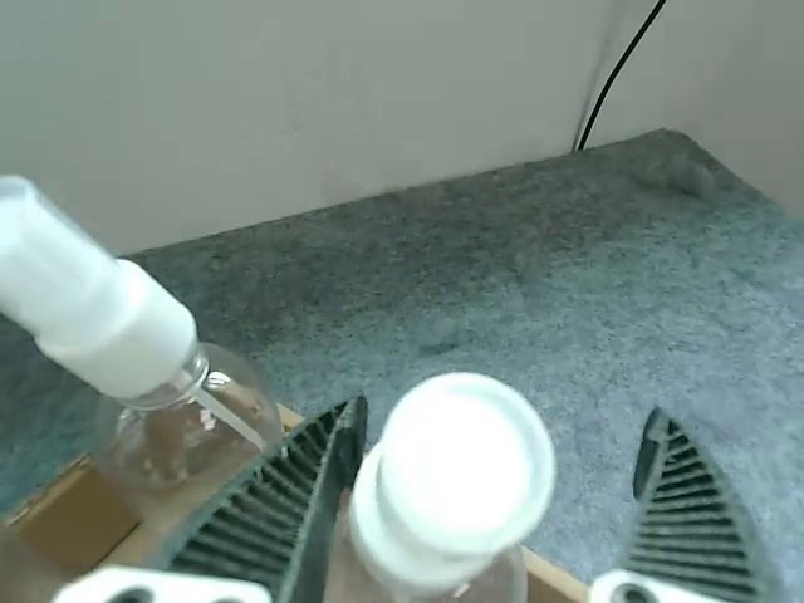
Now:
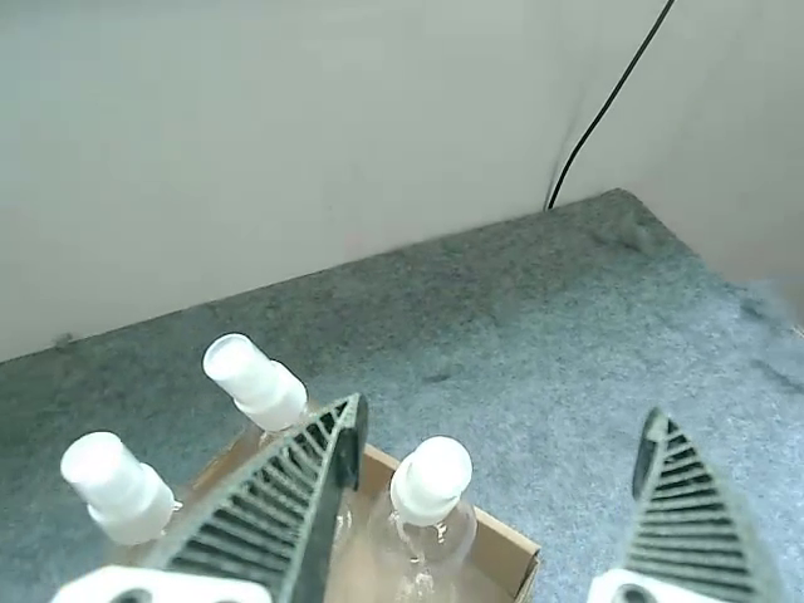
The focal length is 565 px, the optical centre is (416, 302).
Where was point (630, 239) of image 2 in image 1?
[685, 183]
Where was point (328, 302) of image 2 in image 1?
[295, 252]
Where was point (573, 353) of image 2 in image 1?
[625, 316]
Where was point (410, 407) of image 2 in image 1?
[402, 386]
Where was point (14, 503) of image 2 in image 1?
out of view
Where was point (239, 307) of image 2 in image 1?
[177, 256]
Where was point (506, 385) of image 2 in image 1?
[537, 357]
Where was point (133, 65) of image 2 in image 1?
out of view
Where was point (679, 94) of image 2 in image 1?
[743, 3]
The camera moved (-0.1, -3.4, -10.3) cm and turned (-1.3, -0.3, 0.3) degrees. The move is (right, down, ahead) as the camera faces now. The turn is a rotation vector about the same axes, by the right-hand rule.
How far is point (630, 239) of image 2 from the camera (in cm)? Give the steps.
Same point in image 1: (685, 183)
Lens distortion: small
Without the rotation = (685, 183) rotated by (1.3, 0.3, -0.3) degrees = (689, 168)
Parallax in y = 168 − 239 = -71 px
Pixels from centre = 168 − 302 = -134 px
Depth = (focal length × move down − pixels from centre × move ahead) / parallax = (565 × (-3.4) − (-134) × (-10.3)) / (-71) = (-1921 − 1380.2) / (-71) = -3301.2 / (-71) = 46.5 cm
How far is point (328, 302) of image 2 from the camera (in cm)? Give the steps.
Same point in image 1: (295, 252)
Lens distortion: small
Without the rotation = (295, 252) rotated by (1.3, 0.3, -0.3) degrees = (298, 240)
Parallax in y = 240 − 302 = -62 px
Pixels from centre = 240 − 302 = -62 px
Depth = (focal length × move down − pixels from centre × move ahead) / parallax = (565 × (-3.4) − (-62) × (-10.3)) / (-62) = (-1921 − 638.6) / (-62) = -2559.6 / (-62) = 41.3 cm
